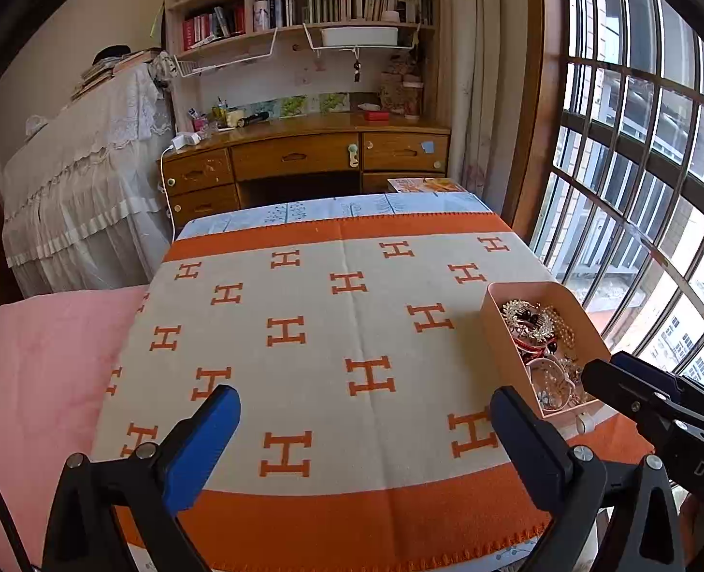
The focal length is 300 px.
the spot at pixel (357, 150) camera distance: 1.022 metres
the spot at pixel (539, 212) camera distance: 0.860 metres
the spot at pixel (443, 231) camera distance: 0.501 metres
the spot at pixel (543, 365) camera distance: 0.266 metres
